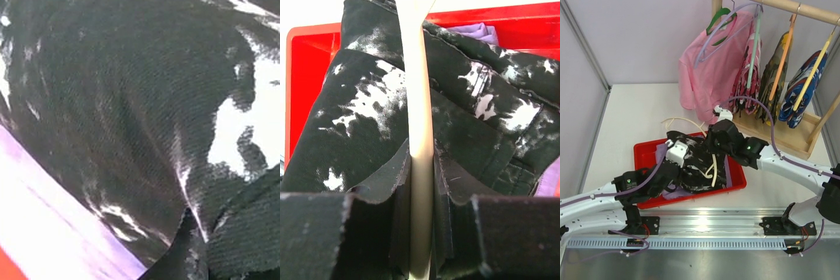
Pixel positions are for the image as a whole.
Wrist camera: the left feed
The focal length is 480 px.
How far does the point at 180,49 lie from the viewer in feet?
0.406

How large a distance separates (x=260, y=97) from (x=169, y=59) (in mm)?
29

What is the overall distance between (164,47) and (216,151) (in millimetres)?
37

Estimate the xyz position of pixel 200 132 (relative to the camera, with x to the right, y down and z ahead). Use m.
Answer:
(0.013, -0.002, 0.108)

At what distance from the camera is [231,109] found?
107mm

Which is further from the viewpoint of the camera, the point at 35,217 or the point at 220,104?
the point at 35,217

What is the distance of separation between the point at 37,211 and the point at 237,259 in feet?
0.718

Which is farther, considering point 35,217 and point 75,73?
point 35,217

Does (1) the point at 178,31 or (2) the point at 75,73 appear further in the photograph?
(2) the point at 75,73

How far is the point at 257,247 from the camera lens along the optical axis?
91mm

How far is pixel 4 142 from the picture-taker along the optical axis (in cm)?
30.8

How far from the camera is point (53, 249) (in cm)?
28.7

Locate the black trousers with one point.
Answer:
(200, 49)

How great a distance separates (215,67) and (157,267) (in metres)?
0.049

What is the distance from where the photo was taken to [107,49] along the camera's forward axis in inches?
5.72

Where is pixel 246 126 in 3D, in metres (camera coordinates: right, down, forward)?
(0.023, -0.003, 0.103)

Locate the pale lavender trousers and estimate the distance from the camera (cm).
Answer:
(32,214), 29.5 cm

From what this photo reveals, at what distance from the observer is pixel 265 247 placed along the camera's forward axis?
0.091m

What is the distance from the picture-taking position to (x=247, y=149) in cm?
9.9
